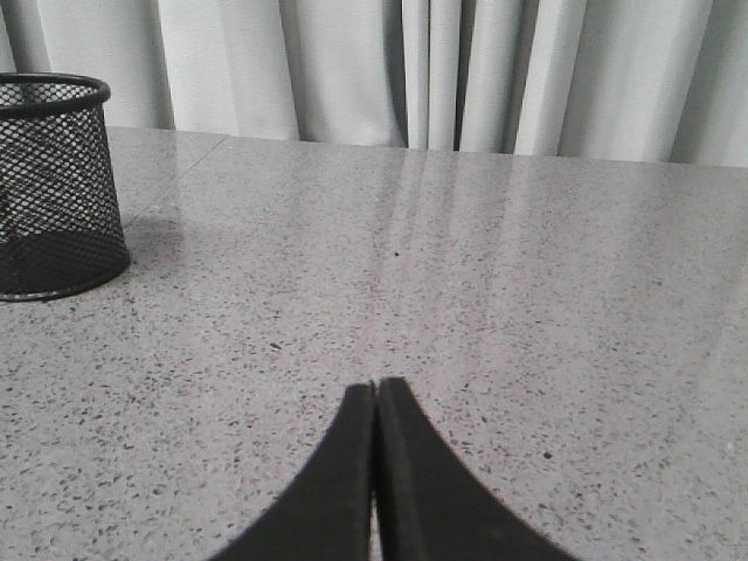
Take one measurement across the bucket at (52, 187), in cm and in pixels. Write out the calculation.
True size: about 12.3 cm
Opposite edges: (65, 75), (65, 296)
Apparent size = 296 - 75 = 221 px
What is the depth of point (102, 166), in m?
0.29
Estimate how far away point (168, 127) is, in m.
0.63
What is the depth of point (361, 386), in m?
0.11
